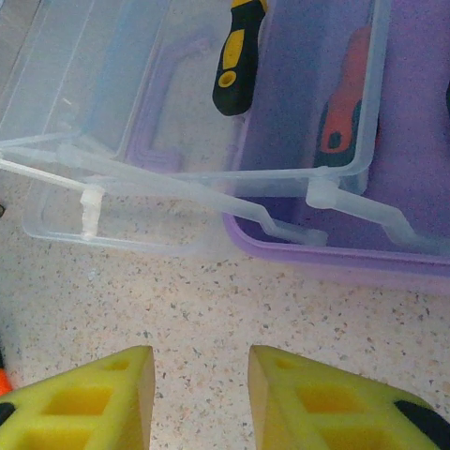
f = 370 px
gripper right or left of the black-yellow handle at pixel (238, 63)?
left

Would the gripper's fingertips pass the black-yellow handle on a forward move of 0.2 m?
yep

